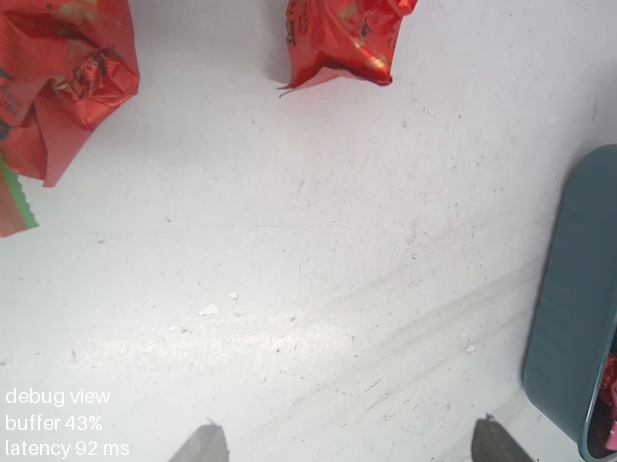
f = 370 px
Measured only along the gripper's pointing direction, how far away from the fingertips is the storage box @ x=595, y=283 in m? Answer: 0.153 m more.
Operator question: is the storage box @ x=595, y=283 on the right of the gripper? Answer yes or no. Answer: Yes
